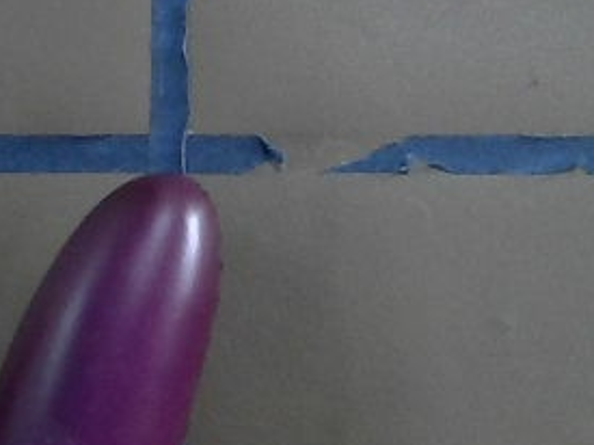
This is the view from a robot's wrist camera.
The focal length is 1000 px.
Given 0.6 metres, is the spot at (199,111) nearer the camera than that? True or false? true
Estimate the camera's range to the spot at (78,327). around 0.207 metres
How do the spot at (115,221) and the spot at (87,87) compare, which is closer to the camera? the spot at (115,221)
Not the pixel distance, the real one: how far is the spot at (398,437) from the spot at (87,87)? around 0.115 metres
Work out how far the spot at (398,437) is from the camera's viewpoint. around 0.246 metres
